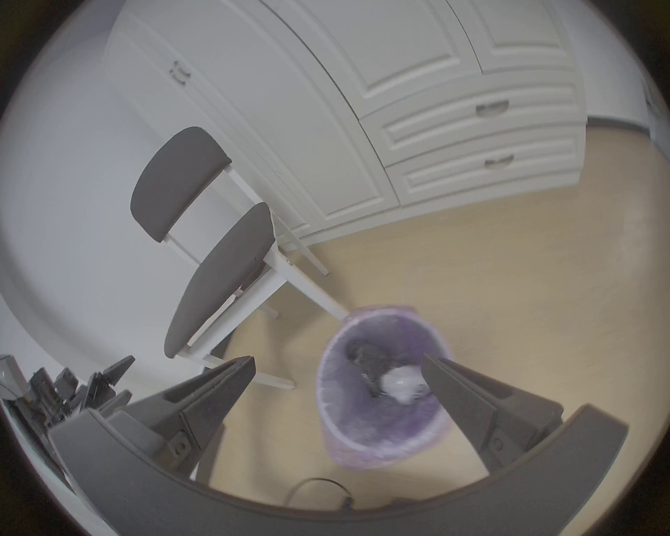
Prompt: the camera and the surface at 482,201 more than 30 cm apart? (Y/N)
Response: Y

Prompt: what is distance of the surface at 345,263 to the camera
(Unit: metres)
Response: 0.811

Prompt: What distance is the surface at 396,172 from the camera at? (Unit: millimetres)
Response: 587

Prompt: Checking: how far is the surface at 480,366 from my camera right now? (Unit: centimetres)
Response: 32.6

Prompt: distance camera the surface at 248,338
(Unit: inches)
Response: 35.1

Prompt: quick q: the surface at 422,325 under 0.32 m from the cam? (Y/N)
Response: Y

